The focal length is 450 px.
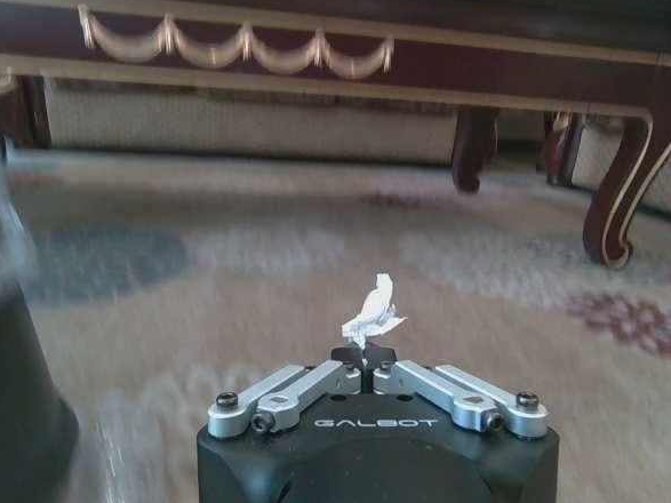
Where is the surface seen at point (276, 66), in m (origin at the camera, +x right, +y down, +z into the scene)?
(-0.090, -0.281, 0.679)

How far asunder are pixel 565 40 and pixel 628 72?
0.470 feet

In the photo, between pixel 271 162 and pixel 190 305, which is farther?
pixel 271 162

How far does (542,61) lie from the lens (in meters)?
0.743

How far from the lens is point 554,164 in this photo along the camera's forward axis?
1776 millimetres

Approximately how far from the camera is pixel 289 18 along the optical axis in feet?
2.151

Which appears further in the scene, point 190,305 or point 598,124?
point 598,124

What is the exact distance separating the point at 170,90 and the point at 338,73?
1.226 m

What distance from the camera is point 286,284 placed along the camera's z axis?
0.744 meters

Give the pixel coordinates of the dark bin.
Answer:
(13, 409)

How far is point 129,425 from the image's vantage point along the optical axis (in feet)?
1.365

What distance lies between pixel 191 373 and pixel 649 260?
1002mm

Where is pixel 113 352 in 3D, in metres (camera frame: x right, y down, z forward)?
(-0.262, 0.119, 0.526)

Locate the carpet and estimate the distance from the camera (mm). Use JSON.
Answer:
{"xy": [265, 262], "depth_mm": 828}

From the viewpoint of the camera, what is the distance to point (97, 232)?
91.6 centimetres

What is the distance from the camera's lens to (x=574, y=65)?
755 mm

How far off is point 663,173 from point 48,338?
1.582m

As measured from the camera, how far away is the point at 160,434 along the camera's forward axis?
41.0 centimetres

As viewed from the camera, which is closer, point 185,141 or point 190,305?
point 190,305
